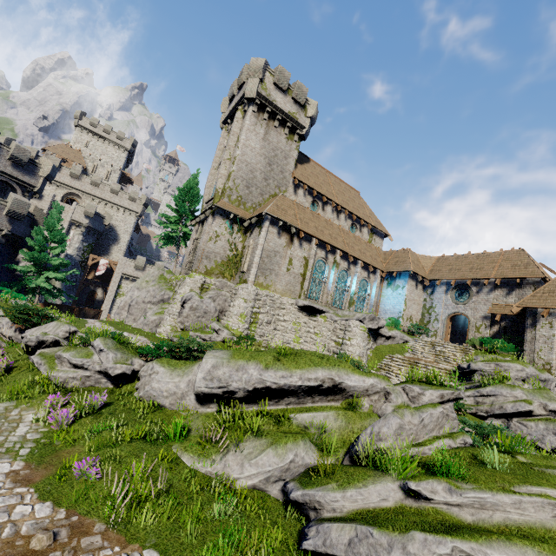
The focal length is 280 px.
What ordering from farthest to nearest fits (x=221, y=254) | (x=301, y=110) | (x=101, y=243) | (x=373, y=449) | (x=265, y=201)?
(x=101, y=243) → (x=301, y=110) → (x=265, y=201) → (x=221, y=254) → (x=373, y=449)

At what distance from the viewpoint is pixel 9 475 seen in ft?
20.3

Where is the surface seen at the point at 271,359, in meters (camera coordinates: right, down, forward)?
(-0.24, 3.00, 10.28)

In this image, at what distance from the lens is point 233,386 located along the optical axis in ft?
31.8

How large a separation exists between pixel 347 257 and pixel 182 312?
1591 centimetres

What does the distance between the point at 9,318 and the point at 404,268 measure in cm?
2953

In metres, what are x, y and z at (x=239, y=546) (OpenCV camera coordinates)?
(-0.80, 5.58, 5.77)

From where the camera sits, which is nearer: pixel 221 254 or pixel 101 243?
pixel 221 254

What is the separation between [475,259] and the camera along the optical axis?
26375 mm

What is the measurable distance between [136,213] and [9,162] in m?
23.4

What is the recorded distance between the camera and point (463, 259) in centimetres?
2734

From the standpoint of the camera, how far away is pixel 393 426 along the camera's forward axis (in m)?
7.40

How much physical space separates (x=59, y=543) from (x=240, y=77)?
31.9m

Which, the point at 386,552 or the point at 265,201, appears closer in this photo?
the point at 386,552

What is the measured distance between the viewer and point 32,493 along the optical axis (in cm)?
584

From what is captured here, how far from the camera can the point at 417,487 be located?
5.58 m

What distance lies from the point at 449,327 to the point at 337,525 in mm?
25816

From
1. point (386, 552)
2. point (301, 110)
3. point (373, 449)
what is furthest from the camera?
point (301, 110)

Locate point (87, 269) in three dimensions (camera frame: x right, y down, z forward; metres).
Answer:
(-29.52, -1.28, 43.03)

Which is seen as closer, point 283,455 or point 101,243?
point 283,455

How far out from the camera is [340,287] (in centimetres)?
2631

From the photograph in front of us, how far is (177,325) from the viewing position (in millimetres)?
19406

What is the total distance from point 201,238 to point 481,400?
21.2m
